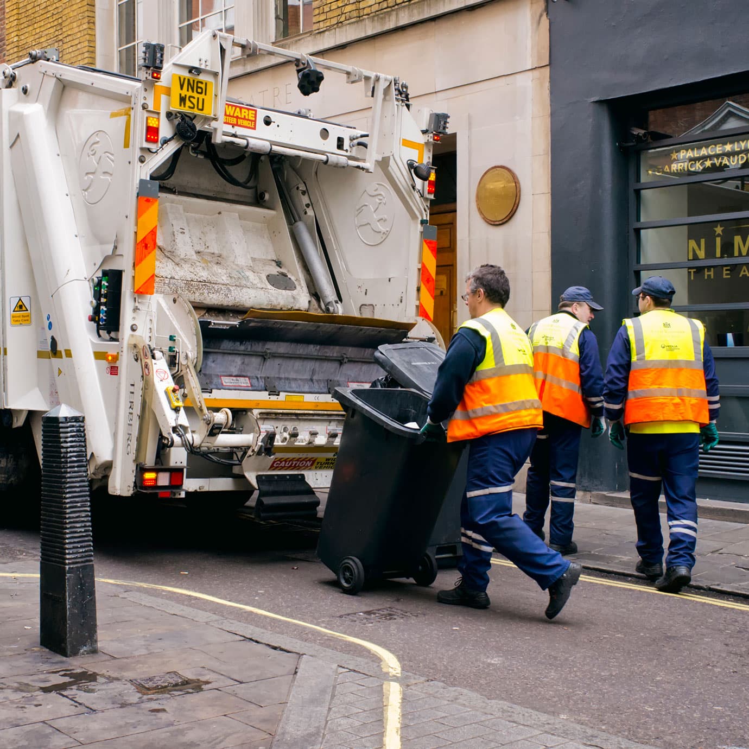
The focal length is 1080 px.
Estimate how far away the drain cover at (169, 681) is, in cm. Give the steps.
Endpoints: (133, 686), (207, 681)
True span ~ 27.5 cm
Apparent span = sqrt((207 - 133)**2 + (686 - 681)**2) = 74 px
Depth = focal length * true span / apparent span = 1080 * 27.5 / 74 = 401.4 cm
